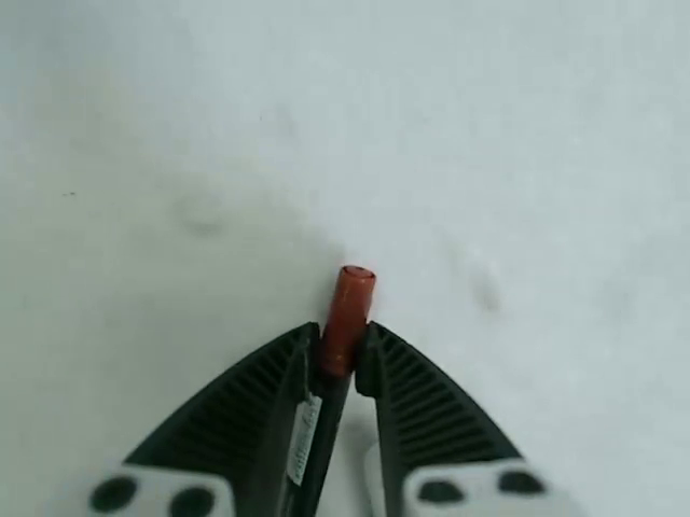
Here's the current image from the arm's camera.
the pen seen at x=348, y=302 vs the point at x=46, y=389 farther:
The point at x=46, y=389.
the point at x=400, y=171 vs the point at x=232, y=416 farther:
The point at x=400, y=171.
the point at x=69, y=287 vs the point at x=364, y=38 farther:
The point at x=69, y=287.
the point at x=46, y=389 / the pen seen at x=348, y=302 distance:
10.1 cm.
